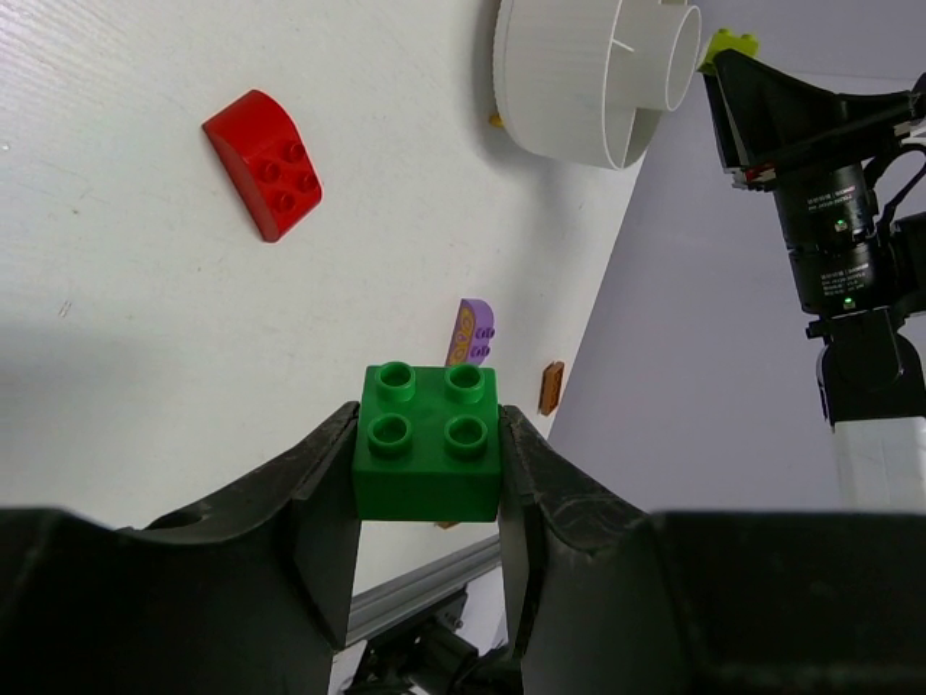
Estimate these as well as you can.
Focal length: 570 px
Q1. What does the red lego near (258,145) measure across? Use inches.
A1. 1.4 in

Q2. Find which of the red lego near (258,145) and the green lego near (426,455) lies farther from the camera.
A2. The red lego

